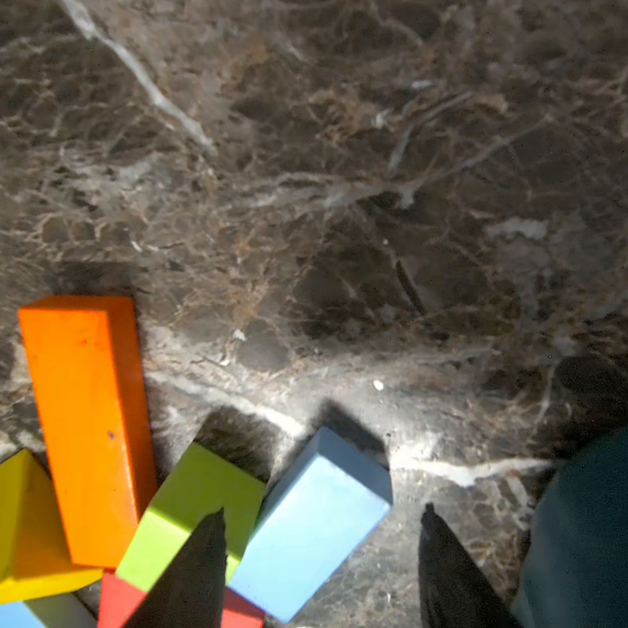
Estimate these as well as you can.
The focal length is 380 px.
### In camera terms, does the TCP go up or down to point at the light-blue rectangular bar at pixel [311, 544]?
Down

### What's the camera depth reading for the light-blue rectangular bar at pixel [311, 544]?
12.2 centimetres

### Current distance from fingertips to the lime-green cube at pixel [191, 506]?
4.3 centimetres

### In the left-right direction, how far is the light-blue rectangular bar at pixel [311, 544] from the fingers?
Left by 0.3 centimetres

